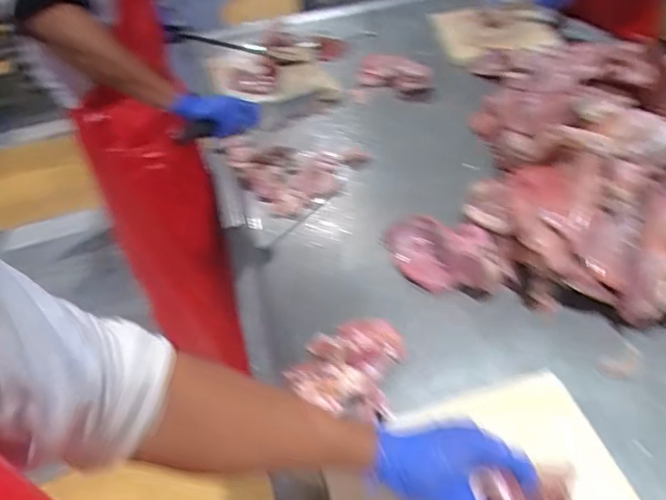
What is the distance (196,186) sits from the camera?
46.11 inches

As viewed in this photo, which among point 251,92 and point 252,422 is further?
point 251,92

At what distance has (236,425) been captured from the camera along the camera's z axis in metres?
0.42

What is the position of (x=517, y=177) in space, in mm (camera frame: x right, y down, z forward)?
(293, -114, 781)

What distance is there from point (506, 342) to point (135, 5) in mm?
1110

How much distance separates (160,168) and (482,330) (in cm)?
81.0

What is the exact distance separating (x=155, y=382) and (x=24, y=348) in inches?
4.06

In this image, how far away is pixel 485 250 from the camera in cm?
75.3

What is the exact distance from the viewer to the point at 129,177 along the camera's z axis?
121.2cm

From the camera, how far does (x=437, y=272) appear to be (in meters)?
0.81

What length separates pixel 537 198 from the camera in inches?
29.52

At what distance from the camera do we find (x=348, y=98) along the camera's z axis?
4.412 ft

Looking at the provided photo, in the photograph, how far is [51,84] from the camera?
112.3 cm

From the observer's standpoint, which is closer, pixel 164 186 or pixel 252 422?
pixel 252 422

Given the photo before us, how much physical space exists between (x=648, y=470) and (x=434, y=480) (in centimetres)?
27.3

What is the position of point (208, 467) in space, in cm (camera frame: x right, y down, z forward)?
(-10.0, 17.7, 42.7)

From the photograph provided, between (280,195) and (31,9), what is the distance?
49.2 cm

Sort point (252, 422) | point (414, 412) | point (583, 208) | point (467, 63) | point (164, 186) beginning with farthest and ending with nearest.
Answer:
point (467, 63) → point (164, 186) → point (583, 208) → point (414, 412) → point (252, 422)

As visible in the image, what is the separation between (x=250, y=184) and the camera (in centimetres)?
107.5

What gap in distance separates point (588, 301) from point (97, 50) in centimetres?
87.1

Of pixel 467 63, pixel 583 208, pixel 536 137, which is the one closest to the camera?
pixel 583 208

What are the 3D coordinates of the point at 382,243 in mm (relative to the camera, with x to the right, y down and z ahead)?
(89, -12, 893)
